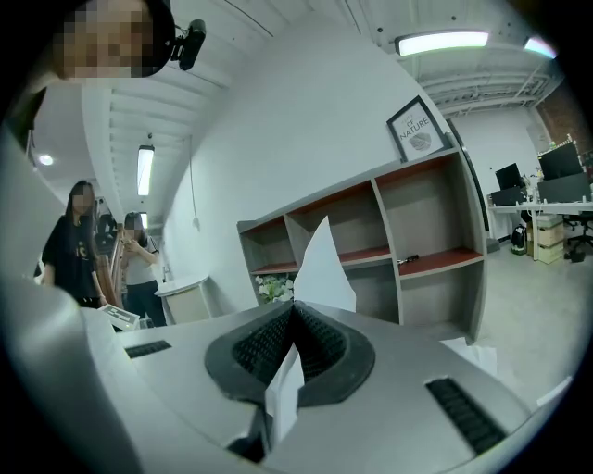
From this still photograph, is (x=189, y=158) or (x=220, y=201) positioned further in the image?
(x=189, y=158)

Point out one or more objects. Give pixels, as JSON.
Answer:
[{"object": "white sheet", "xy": [324, 263]}]

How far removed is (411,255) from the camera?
1.284 feet

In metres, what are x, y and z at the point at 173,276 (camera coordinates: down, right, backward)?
(1.174, -3.422, -3.083)

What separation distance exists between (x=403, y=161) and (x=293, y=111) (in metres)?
0.561

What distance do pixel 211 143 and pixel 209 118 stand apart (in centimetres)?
37.1

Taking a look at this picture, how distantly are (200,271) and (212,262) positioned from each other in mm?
475

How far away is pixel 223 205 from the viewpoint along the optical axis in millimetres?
984

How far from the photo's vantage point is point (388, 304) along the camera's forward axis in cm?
44.5

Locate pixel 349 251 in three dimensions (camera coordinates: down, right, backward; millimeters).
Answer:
(65, 205, -516)

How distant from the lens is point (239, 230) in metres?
0.678

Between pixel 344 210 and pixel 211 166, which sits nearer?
pixel 344 210

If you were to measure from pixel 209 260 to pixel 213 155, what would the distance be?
3.262 feet

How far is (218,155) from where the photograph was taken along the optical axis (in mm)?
985

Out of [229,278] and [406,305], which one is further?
[229,278]

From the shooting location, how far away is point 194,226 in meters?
1.409

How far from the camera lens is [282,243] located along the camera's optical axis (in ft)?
2.281

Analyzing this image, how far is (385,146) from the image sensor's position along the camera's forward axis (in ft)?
1.284
